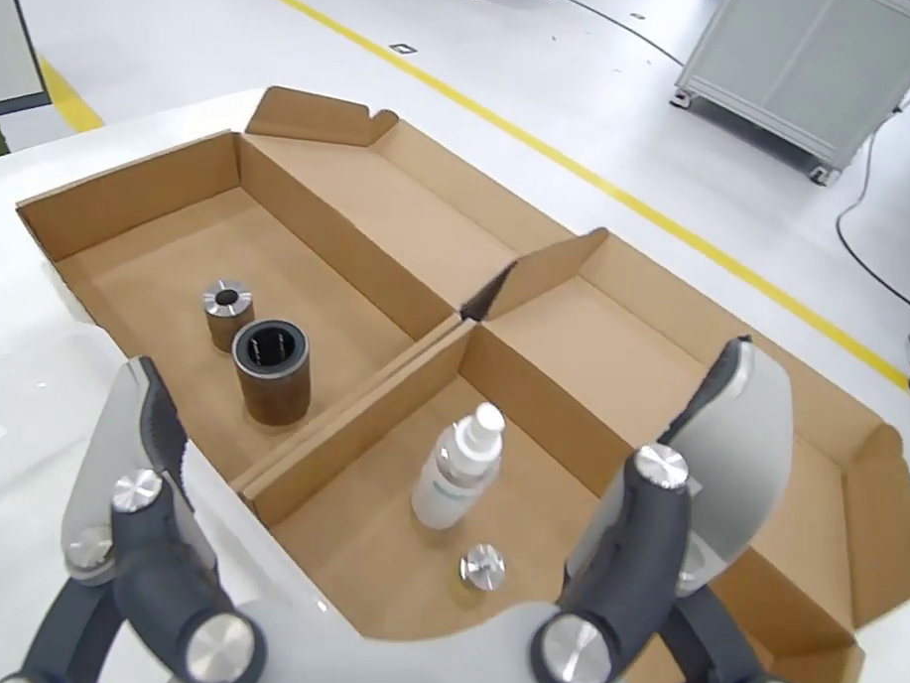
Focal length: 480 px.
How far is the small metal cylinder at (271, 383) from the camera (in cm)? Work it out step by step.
Real size ≈ 8.1 cm
Opposite edges: (268, 319), (274, 425)
Apparent size = sqrt((274 - 268)^2 + (425 - 319)^2) = 106 px
Distance from the camera = focal length * real size / apparent size = 480 * 8.1 / 106 = 36.7 cm
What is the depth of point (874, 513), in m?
0.332
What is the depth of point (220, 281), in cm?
38.0
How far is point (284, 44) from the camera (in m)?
2.115
